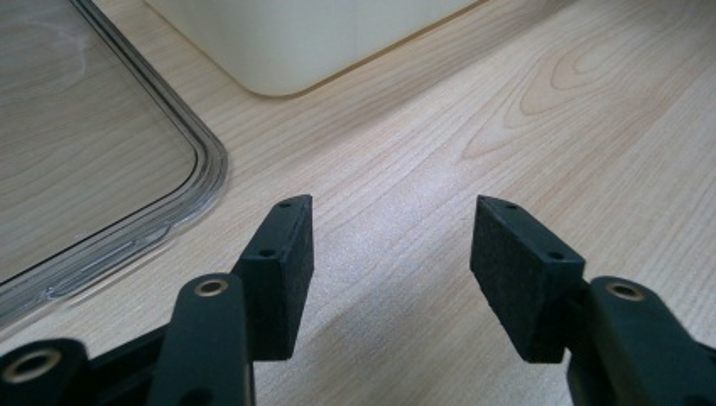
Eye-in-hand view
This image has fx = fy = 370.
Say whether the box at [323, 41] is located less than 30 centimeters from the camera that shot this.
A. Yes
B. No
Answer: A
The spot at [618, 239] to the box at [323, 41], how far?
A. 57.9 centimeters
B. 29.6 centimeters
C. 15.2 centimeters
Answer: C
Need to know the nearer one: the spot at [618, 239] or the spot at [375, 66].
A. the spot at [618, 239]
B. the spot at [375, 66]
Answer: A
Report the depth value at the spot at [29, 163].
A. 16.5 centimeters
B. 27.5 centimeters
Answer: A
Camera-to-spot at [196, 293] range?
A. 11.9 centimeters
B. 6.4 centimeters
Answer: B
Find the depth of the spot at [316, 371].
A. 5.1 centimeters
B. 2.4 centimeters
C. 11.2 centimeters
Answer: C
